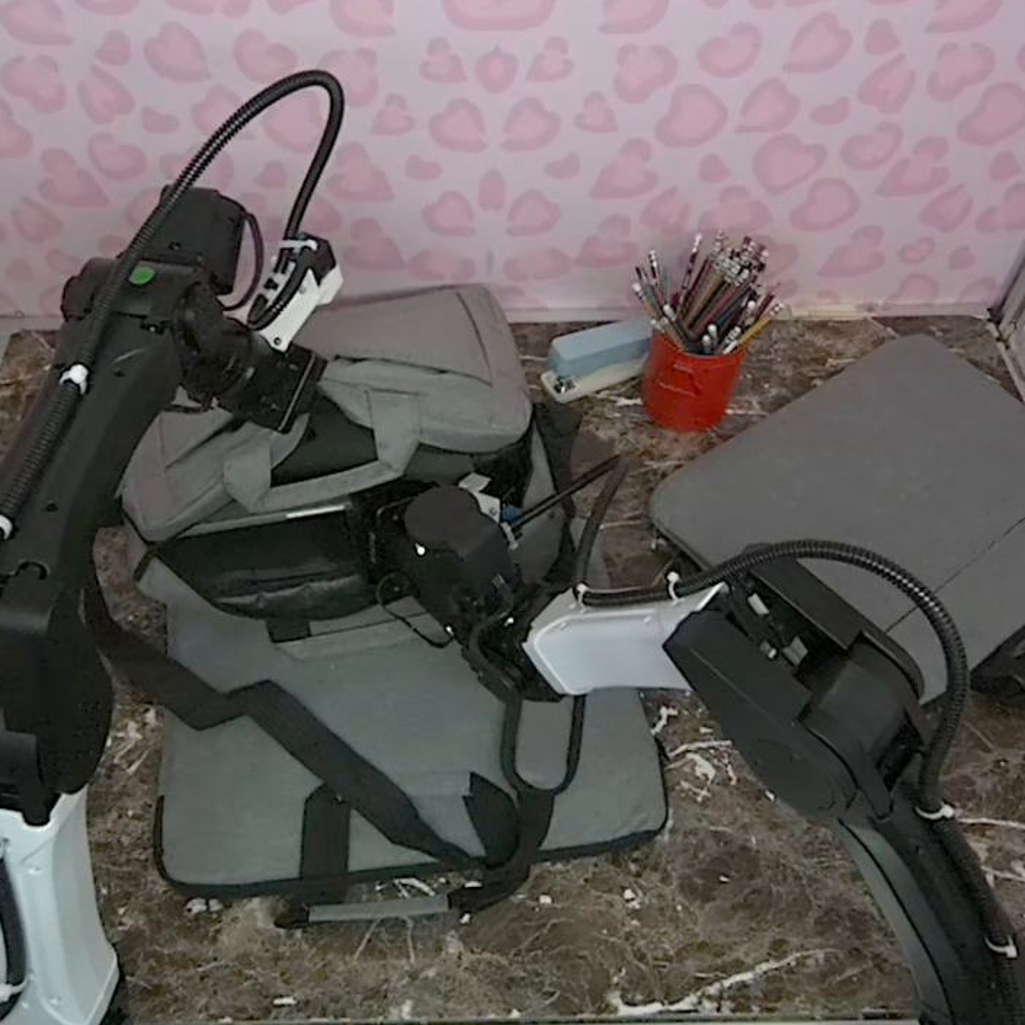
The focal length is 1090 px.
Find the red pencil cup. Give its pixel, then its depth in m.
(684, 388), 1.074 m
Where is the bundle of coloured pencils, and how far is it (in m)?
(723, 298), 1.045 m
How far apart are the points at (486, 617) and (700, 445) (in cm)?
41.1
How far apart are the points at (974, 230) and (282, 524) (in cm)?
81.4
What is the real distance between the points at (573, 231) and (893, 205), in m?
0.341
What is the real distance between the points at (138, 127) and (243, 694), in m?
0.565
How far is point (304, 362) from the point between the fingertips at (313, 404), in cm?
11.0
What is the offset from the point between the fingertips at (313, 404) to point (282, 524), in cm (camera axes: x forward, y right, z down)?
7.3, -3.6, 10.7
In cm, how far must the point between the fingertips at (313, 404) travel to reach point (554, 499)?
22.3
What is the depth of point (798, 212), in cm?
116.8
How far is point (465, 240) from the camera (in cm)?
120.0
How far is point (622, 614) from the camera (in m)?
0.690
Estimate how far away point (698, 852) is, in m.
0.859
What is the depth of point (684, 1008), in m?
0.790
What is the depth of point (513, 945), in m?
0.815
